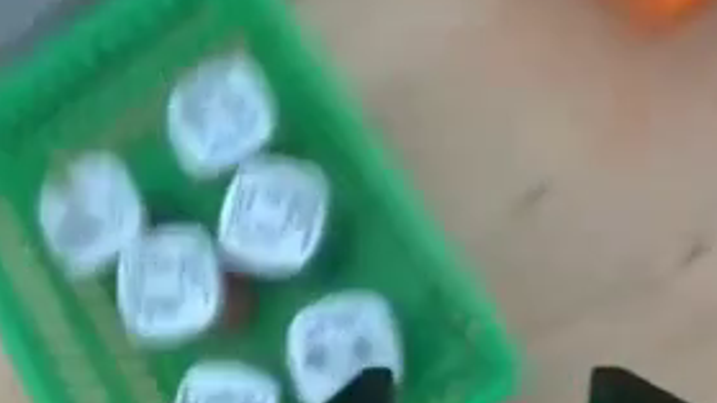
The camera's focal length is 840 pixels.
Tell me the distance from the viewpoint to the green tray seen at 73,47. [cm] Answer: 24.7
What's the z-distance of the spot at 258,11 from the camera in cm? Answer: 23.9
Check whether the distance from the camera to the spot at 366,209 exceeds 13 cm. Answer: Yes.
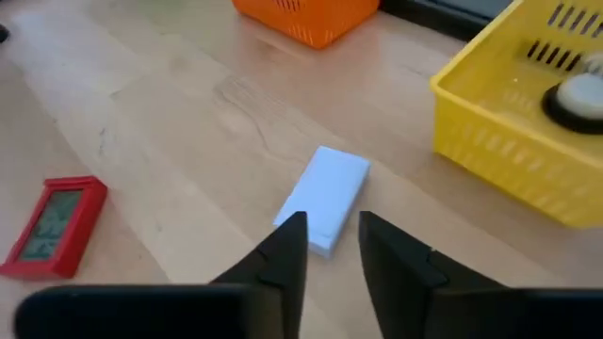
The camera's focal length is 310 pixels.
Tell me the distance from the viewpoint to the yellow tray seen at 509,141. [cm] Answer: 15.2
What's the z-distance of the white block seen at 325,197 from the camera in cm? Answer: 17.6
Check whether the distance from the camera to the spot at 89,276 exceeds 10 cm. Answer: Yes.
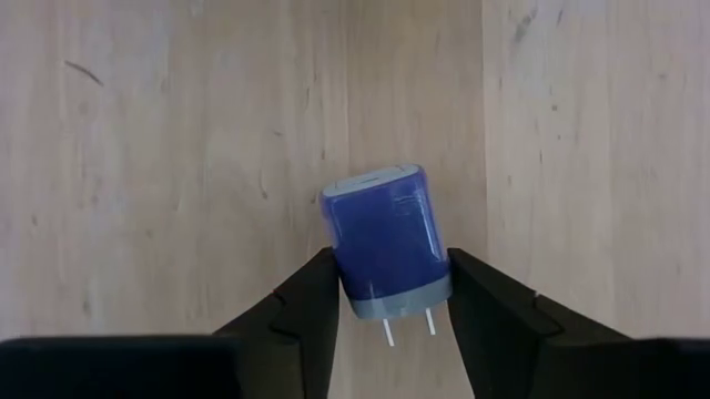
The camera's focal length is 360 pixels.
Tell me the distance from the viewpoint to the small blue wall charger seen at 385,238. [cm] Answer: 8.7
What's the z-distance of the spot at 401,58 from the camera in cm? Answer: 12.2
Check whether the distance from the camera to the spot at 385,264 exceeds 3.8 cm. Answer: Yes.
